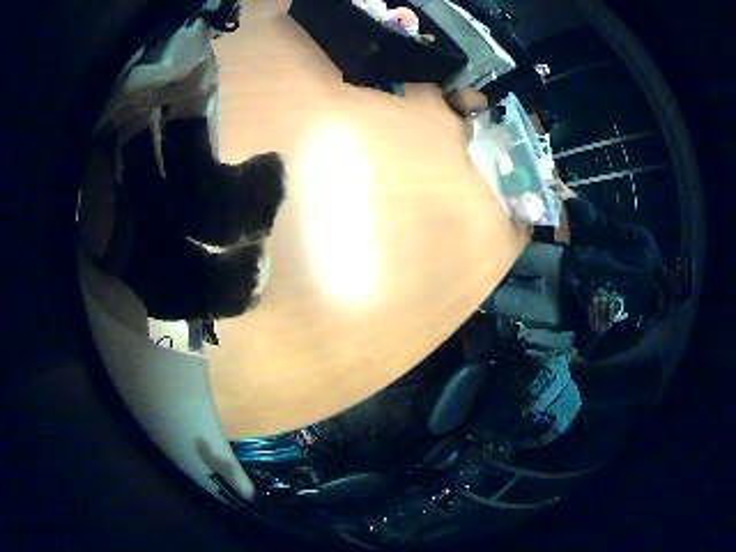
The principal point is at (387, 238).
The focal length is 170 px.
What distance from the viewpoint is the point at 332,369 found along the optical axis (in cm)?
20.3

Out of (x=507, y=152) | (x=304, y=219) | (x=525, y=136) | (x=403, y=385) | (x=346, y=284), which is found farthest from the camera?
(x=403, y=385)

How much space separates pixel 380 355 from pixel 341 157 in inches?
12.59

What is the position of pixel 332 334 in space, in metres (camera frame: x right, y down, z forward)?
(-0.081, 0.137, 0.212)

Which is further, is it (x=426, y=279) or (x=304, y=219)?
(x=426, y=279)

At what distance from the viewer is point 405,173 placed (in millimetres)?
313

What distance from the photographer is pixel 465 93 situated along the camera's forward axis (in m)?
0.41

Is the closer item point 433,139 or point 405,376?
point 433,139

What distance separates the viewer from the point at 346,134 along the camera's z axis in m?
0.25

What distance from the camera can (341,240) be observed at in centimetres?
23.6

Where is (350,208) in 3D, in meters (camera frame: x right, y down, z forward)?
(-0.059, -0.040, 0.248)

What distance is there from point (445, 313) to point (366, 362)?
187mm

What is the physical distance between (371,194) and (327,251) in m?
0.11

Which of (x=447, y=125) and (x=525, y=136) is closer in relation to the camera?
(x=525, y=136)

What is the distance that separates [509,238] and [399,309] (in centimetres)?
53.7

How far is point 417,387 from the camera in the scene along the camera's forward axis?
1053 millimetres

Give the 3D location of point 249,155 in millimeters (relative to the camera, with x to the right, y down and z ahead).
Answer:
(-185, -105, 172)

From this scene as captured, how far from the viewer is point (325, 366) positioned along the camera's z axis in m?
0.20

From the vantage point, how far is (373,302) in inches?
9.93

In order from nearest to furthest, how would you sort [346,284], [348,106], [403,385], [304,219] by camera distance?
[304,219] → [346,284] → [348,106] → [403,385]

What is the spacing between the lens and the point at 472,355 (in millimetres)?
1306

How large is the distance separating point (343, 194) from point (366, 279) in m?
0.13

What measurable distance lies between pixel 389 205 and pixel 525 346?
4.886ft
